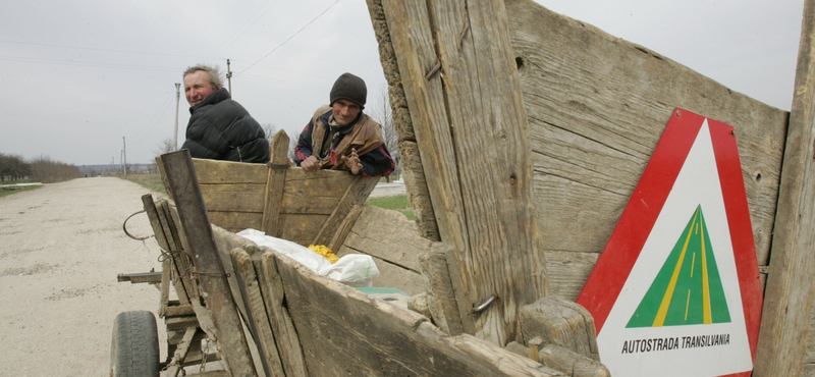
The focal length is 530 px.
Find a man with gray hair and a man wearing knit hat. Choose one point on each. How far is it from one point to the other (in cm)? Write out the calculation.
Man with gray hair: pixel (220, 121), depth ≈ 290.5 cm
Man wearing knit hat: pixel (344, 135), depth ≈ 289.6 cm
Difference across the image ≈ 68.7 cm
Depth difference = 290.5 − 289.6 = 0.9 cm
Total distance = √(difference across the image² + depth difference²) = √(68.7² + 0.9²) = 68.7 cm
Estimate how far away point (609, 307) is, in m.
1.341
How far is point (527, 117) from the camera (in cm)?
120.6
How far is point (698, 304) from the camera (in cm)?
150.4
